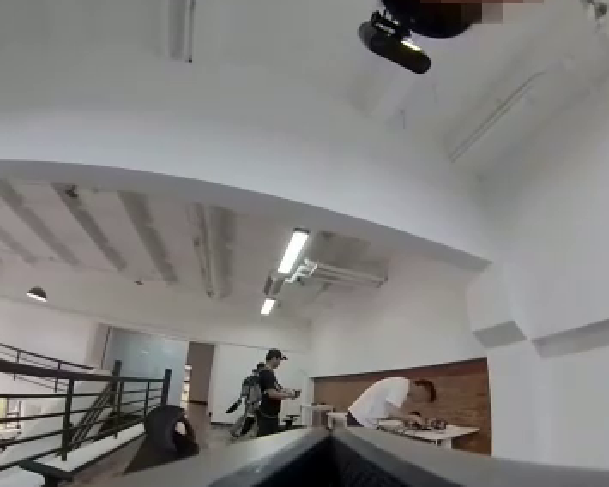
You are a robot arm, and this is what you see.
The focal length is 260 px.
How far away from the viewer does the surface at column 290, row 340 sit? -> The camera is 222.1 inches from the surface at column 290, row 340.
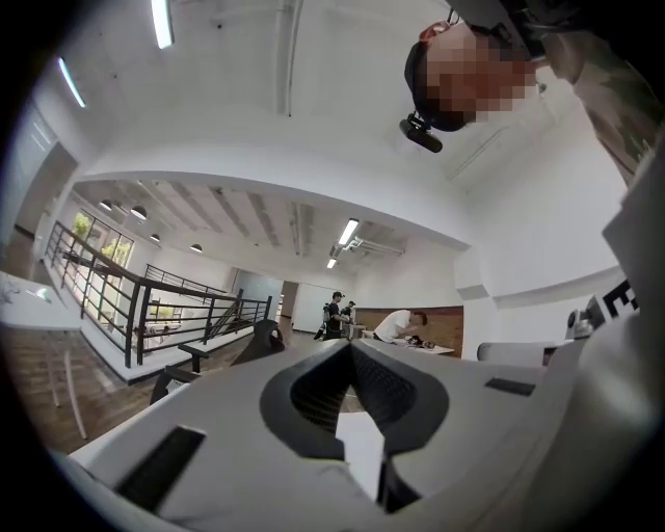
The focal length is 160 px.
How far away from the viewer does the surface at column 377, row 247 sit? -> The camera is 143.2 inches from the surface at column 377, row 247.
